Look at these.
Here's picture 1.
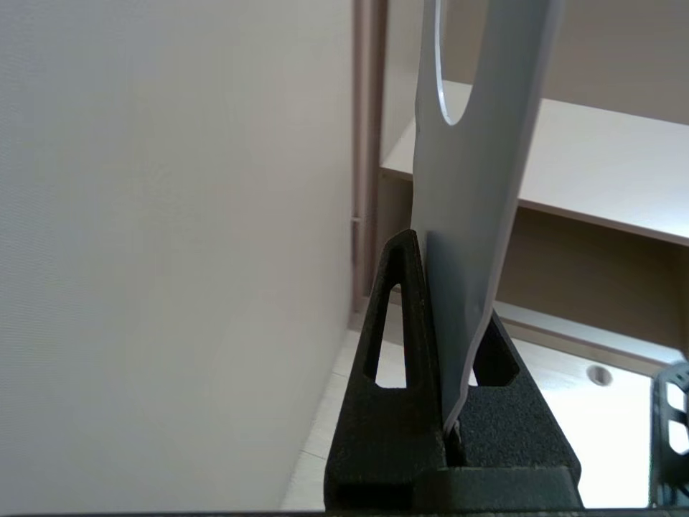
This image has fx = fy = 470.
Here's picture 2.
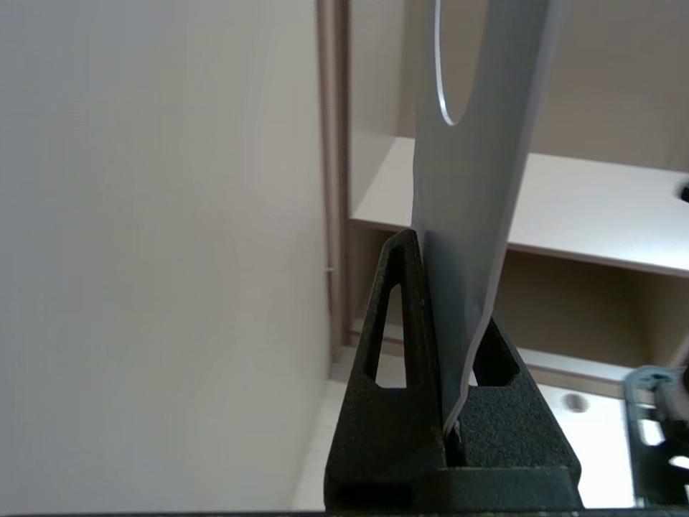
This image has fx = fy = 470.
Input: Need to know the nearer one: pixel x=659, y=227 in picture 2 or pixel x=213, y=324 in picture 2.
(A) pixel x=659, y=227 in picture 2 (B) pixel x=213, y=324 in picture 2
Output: B
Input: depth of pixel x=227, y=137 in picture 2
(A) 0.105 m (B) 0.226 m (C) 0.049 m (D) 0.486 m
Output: D
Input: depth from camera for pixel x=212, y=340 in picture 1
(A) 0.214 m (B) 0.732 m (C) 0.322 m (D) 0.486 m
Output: D
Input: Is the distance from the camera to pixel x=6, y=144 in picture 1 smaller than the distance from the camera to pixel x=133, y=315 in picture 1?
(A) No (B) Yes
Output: B
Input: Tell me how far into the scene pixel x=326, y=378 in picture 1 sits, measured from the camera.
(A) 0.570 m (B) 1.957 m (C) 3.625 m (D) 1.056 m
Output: D
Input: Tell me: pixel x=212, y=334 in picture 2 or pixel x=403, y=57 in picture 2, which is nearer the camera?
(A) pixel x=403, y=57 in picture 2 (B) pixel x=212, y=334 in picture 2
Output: B
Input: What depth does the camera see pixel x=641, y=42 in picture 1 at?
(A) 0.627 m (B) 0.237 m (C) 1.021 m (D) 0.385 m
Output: C
